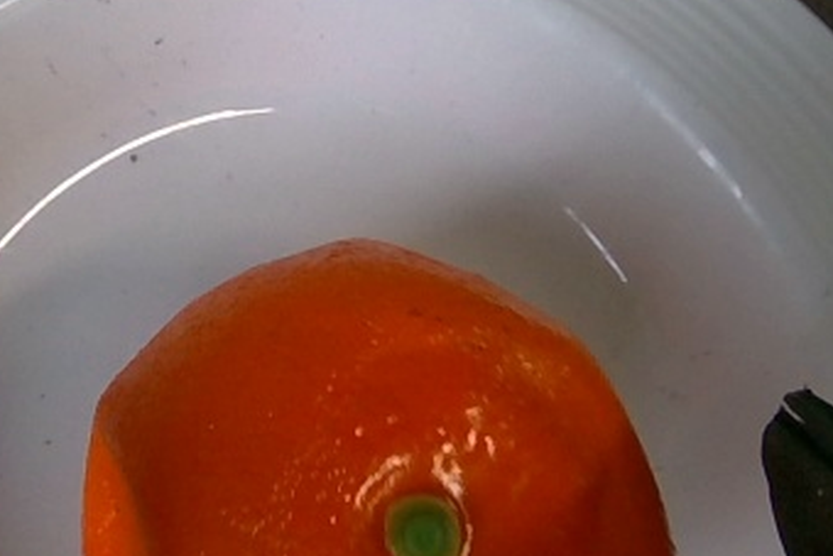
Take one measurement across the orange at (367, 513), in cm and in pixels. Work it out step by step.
Physical span ≈ 5.8 cm
Edges: (84, 513), (662, 513)
Span in pixels = 662 - 84 = 578 px
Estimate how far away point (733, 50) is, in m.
0.158
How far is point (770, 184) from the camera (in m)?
0.153
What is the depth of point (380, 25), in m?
0.161
